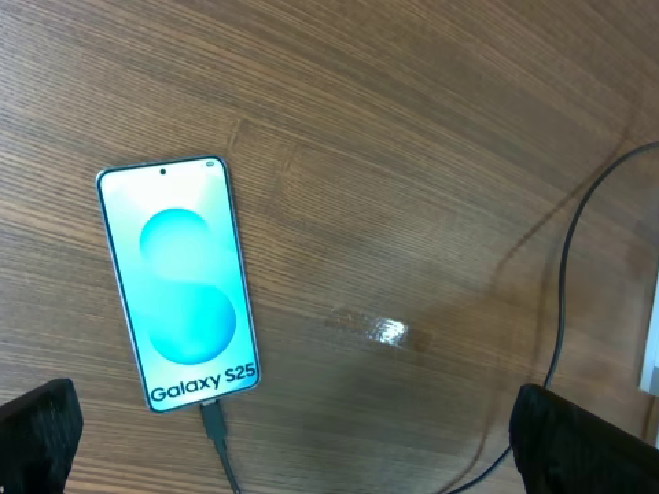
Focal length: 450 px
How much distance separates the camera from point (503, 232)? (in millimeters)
351 mm

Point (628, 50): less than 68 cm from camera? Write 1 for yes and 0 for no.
1

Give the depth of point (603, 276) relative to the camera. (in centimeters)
40.5 cm

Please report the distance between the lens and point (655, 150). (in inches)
16.0 in

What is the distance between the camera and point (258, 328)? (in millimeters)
284 mm

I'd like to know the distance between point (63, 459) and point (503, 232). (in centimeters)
32.9 cm

